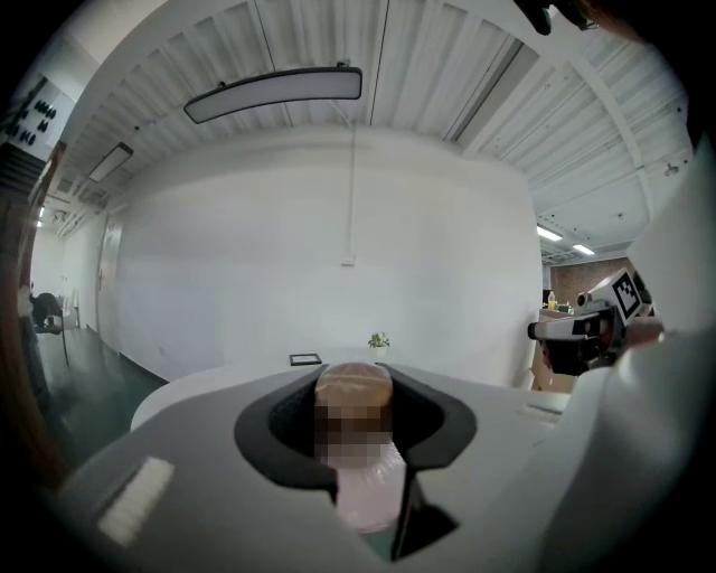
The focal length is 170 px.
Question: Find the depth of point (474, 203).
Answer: Estimated at 122.4 cm.

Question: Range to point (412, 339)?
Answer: Close to 113.9 cm.

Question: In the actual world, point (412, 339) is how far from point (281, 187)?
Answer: 151.9 cm

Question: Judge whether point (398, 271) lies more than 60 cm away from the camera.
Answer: yes

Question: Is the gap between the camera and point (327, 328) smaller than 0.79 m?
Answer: no

